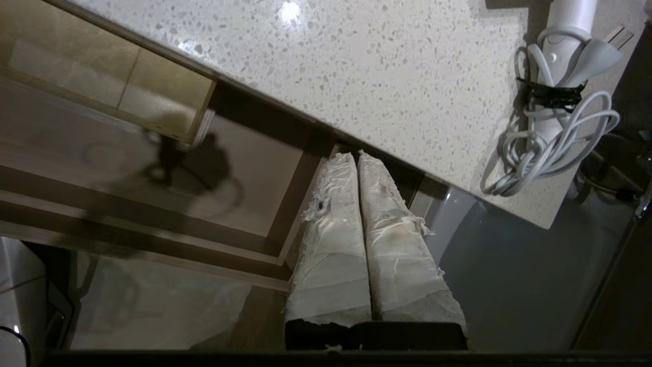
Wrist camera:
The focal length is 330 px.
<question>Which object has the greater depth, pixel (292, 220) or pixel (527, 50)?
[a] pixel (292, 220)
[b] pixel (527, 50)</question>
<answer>a</answer>
